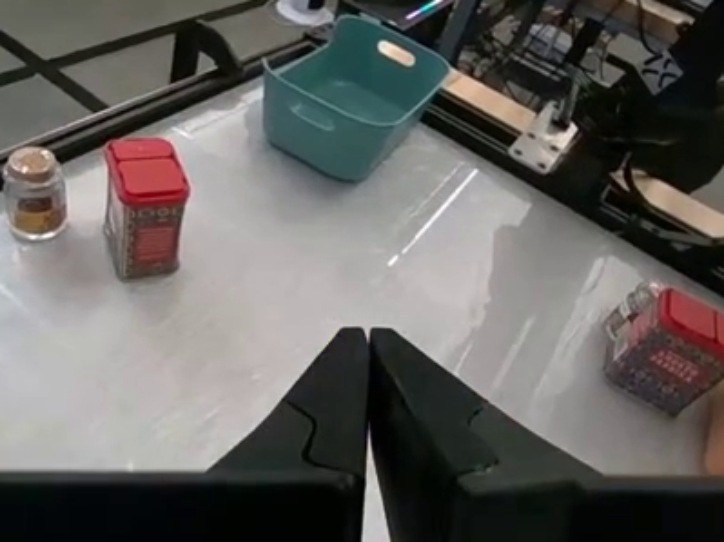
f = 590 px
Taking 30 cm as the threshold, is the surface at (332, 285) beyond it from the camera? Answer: Yes.
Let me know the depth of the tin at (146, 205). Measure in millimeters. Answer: 373 mm.
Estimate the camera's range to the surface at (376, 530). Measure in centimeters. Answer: 35.3 cm.
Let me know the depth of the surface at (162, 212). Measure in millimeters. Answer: 383 mm.
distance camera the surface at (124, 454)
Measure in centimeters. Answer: 33.5 cm.
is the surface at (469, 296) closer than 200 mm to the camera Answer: No.
